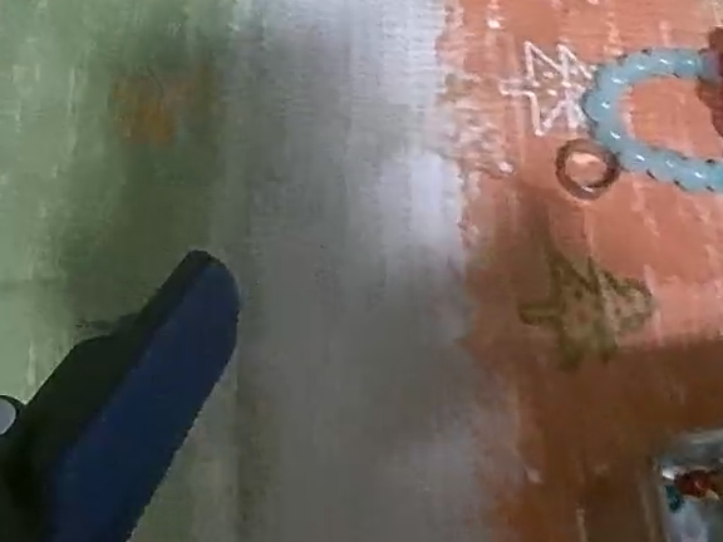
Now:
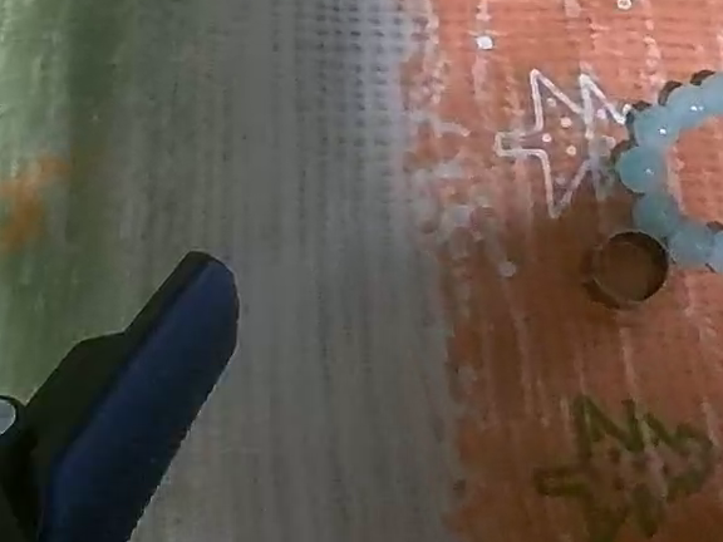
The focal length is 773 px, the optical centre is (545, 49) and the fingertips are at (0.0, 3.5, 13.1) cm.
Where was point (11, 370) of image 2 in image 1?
[139, 230]
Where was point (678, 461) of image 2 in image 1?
[626, 305]
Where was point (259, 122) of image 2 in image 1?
[334, 68]
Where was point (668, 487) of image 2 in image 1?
[618, 324]
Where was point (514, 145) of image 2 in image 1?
[512, 88]
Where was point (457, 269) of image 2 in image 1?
[470, 164]
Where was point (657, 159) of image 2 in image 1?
[614, 102]
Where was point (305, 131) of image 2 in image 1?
[366, 76]
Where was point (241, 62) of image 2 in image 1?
[323, 30]
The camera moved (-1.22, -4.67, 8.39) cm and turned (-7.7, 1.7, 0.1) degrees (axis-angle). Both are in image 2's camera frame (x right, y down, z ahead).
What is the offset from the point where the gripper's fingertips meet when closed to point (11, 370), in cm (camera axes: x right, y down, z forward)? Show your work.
Match in image 1: (139, 230)
Lens distortion: too large to triangulate
Depth by eye ≈ 13.6 cm
Right of the camera ≈ -12.4 cm
Down from the camera ≈ 7.4 cm
From the fingertips = (right, down, depth) - fingertips = (-12.4, 7.4, 13.6) - (0.0, 3.5, 13.1) = (-12.4, 3.9, 0.5) cm
Between the fingers? no
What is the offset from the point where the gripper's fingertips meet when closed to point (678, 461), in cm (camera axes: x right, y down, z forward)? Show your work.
Match in image 1: (626, 305)
Lens distortion: too large to triangulate
Depth by eye ≈ 16.0 cm
Right of the camera ≈ 3.1 cm
Down from the camera ≈ 9.6 cm
From the fingertips = (right, down, depth) - fingertips = (3.1, 9.6, 16.0) - (0.0, 3.5, 13.1) = (3.1, 6.1, 2.9) cm
Between the fingers? no
